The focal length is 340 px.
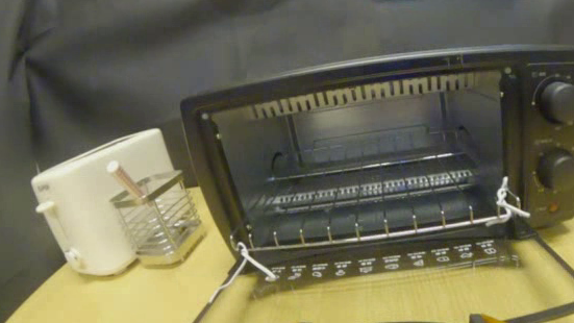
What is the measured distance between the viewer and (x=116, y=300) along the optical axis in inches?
14.23

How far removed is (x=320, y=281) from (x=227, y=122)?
191 mm

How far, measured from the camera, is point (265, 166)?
0.429 meters

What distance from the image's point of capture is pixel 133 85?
0.724 metres

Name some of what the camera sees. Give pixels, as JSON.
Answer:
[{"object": "black electric oven", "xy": [391, 147]}, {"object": "white toaster", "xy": [95, 210]}, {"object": "small wire holder", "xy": [156, 210]}]

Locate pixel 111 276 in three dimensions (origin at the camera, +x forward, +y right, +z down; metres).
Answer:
(0.429, -0.279, 0.185)

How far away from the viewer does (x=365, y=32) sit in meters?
0.616

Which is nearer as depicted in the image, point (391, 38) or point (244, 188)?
point (244, 188)

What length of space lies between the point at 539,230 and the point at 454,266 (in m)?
0.109

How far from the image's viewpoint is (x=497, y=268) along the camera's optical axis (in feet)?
0.783

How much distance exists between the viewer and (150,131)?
555mm

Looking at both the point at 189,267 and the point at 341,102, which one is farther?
the point at 189,267

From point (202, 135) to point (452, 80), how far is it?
0.225 metres

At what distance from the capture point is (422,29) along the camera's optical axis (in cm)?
58.8

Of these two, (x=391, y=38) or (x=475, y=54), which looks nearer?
(x=475, y=54)

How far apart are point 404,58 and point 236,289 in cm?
29.9

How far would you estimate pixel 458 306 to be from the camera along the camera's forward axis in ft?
0.704

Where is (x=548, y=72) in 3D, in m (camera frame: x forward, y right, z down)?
(0.197, 0.203, -0.087)
